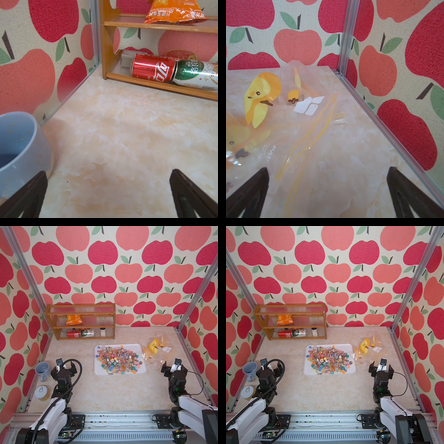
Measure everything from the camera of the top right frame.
**Is the ziploc bag located at [283, 122] on the left or right of the gripper as seen in the photo?**
Left

**depth of the ziploc bag located at [283, 122]
Measure in centimetres. Round it. Don't use digits.**
Twenty-eight centimetres

